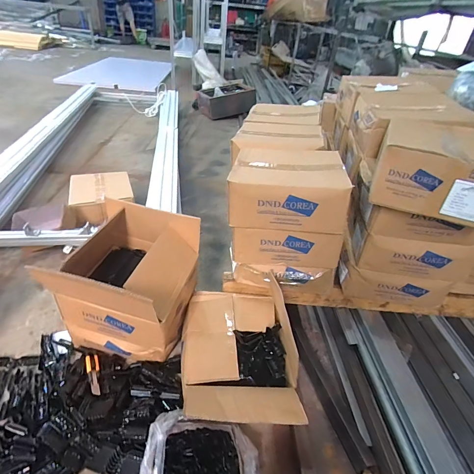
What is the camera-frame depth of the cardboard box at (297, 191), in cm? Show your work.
Edge pixels: (227, 186), (351, 193)
True size across the line of sight ≈ 36.6 cm
Size in pixels = √((351 - 227)² + (193 - 186)²) = 124 px
Focal length ≈ 300 px
Depth = focal length · true size / size in pixels = 300 · 36.6 / 124 = 88.5 cm
